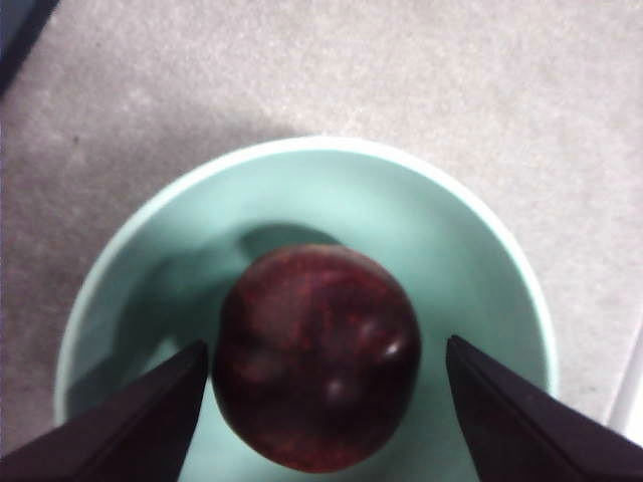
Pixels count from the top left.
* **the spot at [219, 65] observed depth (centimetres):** 17
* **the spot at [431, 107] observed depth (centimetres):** 18
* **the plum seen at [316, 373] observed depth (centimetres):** 10
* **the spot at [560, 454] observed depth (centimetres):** 7
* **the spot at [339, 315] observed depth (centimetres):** 11
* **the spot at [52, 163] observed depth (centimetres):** 16
